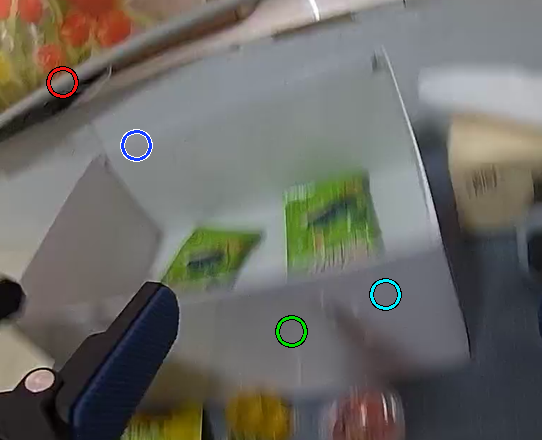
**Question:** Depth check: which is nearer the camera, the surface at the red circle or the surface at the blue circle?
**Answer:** The surface at the blue circle.

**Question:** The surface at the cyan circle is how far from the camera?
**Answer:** About 7.5 inches.

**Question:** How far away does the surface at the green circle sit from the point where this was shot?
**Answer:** About 8.5 inches.

